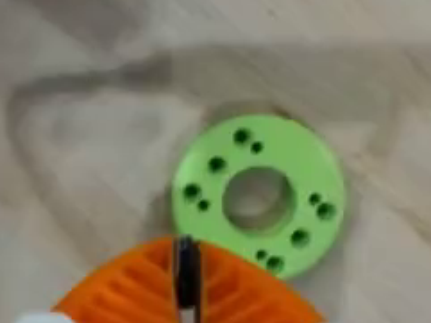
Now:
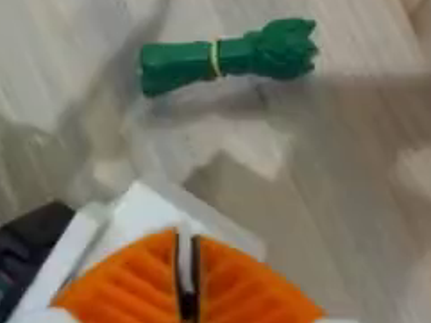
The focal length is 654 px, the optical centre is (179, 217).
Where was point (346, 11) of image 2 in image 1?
out of view
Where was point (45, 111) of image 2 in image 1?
out of view
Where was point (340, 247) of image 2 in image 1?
out of view
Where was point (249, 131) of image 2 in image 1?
out of view
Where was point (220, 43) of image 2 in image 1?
out of view
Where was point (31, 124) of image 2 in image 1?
out of view
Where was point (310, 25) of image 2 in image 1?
out of view
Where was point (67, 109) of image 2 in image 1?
out of view
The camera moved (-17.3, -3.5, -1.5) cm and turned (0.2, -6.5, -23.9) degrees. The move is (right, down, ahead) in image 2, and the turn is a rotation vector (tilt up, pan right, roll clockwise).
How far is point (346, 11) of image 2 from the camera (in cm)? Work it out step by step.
In image 1: out of view, so can't triangulate
Depth ≈ 36.0 cm
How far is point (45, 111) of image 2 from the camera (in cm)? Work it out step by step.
In image 1: out of view, so can't triangulate
Depth ≈ 40.1 cm
